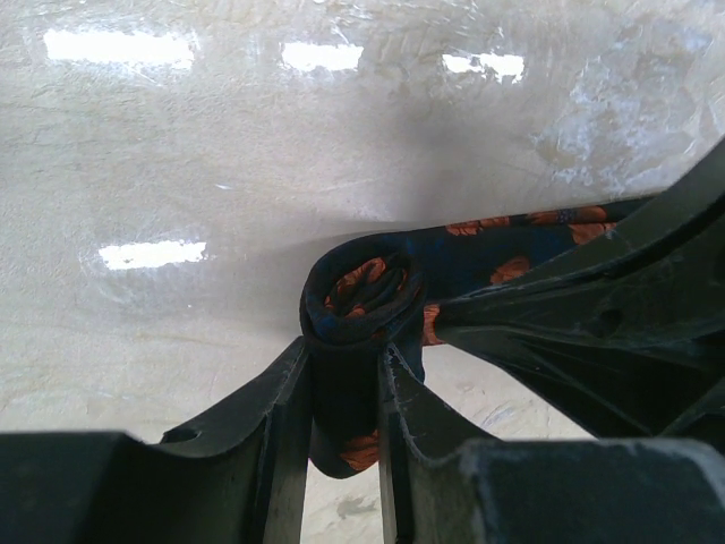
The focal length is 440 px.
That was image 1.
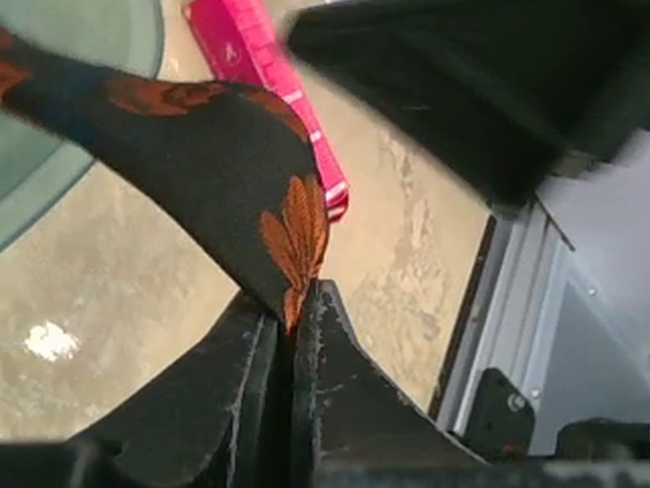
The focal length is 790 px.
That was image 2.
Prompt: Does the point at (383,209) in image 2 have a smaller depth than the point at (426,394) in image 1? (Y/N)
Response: N.

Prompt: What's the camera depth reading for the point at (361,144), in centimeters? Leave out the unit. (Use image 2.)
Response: 61.3

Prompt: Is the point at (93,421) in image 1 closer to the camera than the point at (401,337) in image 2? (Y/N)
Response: Y.

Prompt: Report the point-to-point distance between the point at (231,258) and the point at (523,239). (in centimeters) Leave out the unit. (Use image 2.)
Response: 65.6

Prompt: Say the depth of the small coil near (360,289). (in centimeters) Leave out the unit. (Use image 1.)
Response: 15.8

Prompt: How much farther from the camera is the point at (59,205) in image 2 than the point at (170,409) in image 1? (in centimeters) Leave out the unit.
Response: 22.1

